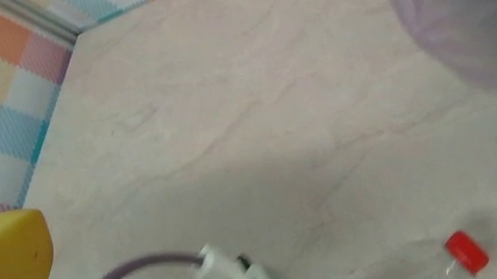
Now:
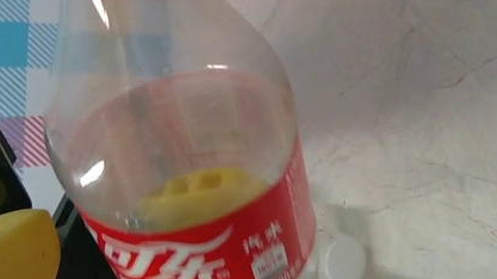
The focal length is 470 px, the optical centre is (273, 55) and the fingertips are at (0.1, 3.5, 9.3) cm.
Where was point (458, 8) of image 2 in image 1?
[360, 221]
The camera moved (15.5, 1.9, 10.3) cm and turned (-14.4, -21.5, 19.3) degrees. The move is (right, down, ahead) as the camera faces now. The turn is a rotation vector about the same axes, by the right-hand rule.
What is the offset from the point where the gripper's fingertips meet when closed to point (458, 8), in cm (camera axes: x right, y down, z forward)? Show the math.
In image 1: (360, 221)
Lens distortion: small
Without the rotation = (360, 221) rotated by (14.4, 21.5, -19.3) degrees = (593, 40)
Shift in x = 593 - 458 = 135 px
Pixels from centre = 593 - 273 = 320 px
Depth = (focal length * move right - pixels from centre * move ahead) / shift = (470 * 15.5 - 320 * 10.3) / 135 = (7285 - 3296) / 135 = 3989 / 135 = 29.5 cm
Right of the camera = (x - centre x) * depth / focal length = (458 - 273) * 29.5 / 470 = 11.6 cm
Down from the camera = (y - centre y) * depth / focal length = (8 - 55) * 29.5 / 470 = -3.0 cm
From the fingertips = (right, down, depth) - fingertips = (11.6, -3.0, 29.5) - (0.1, 3.5, 9.3) = (11.5, -6.5, 20.2) cm
Between the fingers? no
